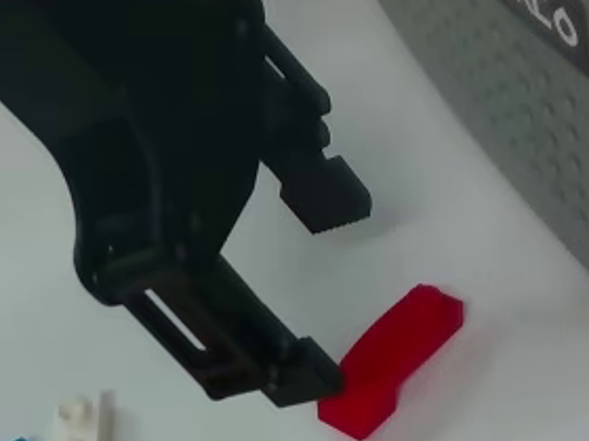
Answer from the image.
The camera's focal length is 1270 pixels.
the block @ [394, 358] measured length (m):
0.05
the block @ [394, 358] est. width (m):
0.02
camera depth of the block @ [394, 358] (m):
0.35
